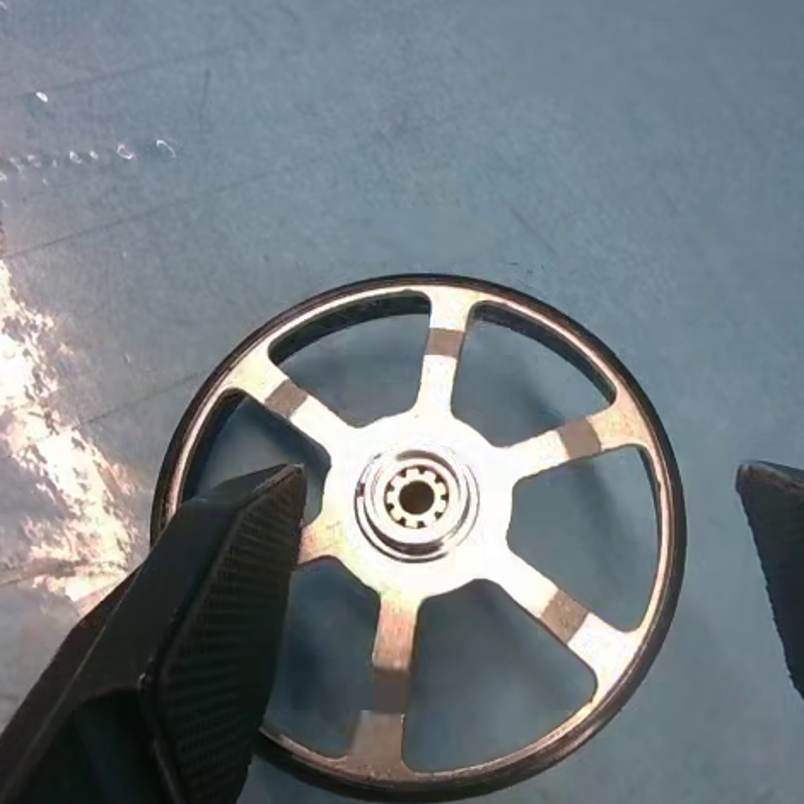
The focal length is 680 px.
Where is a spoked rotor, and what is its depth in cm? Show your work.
Position in the image: (419, 535)
Endpoints: (314, 298), (549, 764)
Span in pixels = √((549 - 314)² + (764 - 298)²) = 522 px
Real span ≈ 8.1 cm
Depth = focal length × real span / span in pixels = 680 × 8.1 / 522 = 10.6 cm
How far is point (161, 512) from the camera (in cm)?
10.5
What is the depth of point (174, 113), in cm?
15.1
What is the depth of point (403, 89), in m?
0.176
